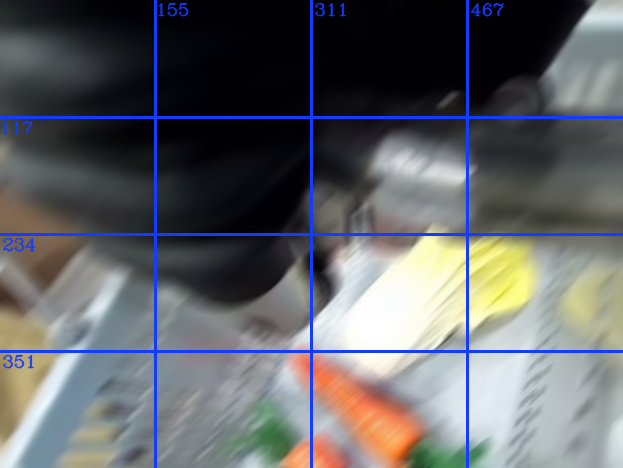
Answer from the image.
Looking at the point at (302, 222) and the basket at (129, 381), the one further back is the basket at (129, 381).
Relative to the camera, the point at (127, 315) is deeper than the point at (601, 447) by 12.2 centimetres.
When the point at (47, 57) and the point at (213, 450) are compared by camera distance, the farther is the point at (213, 450).
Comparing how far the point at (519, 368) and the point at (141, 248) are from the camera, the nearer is the point at (141, 248).
